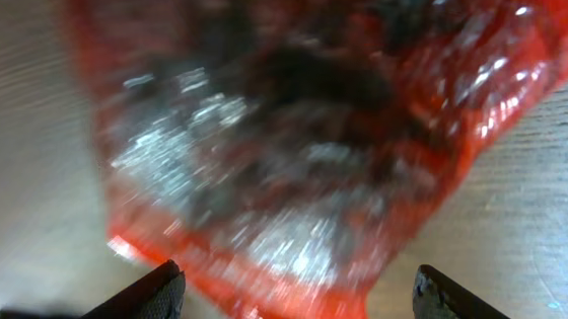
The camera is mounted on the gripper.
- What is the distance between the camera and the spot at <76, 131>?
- 143 mm
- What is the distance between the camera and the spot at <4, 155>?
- 174 mm
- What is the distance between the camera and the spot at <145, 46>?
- 104 mm
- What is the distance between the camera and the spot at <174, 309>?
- 92 mm
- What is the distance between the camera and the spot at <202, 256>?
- 168 mm
